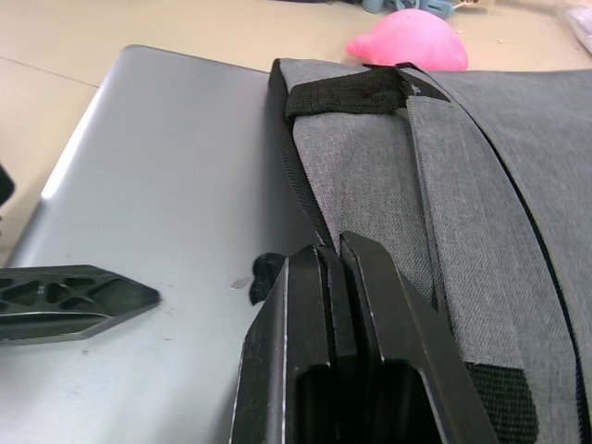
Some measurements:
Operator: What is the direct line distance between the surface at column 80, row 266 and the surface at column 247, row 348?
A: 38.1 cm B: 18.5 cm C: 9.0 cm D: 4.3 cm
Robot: C
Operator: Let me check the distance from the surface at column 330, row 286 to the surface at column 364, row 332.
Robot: 1.3 cm
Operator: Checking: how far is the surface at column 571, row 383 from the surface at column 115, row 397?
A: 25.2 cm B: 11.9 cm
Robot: B
